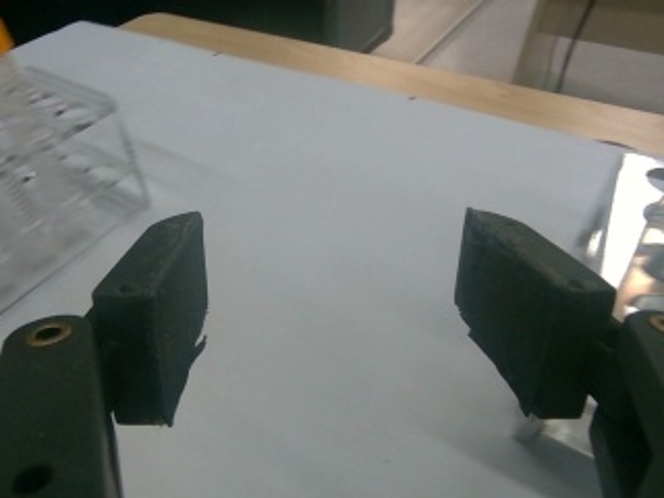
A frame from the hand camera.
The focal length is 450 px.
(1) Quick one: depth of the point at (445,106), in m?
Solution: Approximately 0.359 m.
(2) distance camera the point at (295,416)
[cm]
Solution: The point at (295,416) sits about 18.7 cm away.
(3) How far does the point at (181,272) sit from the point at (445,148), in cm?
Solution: I get 27.0 cm.
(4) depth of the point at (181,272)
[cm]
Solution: It's about 8.3 cm away.
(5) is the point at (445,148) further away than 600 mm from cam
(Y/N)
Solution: N
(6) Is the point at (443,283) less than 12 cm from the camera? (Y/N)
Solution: N
